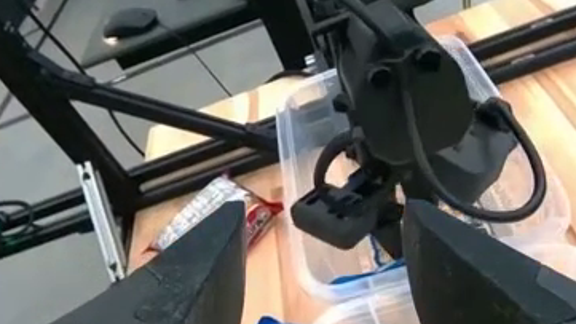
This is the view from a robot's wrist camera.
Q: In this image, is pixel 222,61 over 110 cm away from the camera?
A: yes
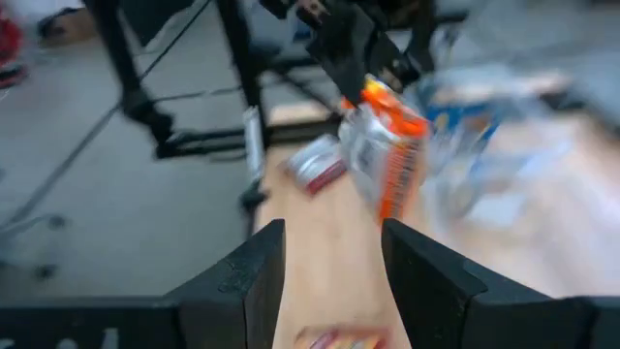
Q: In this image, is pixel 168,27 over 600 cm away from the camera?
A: no
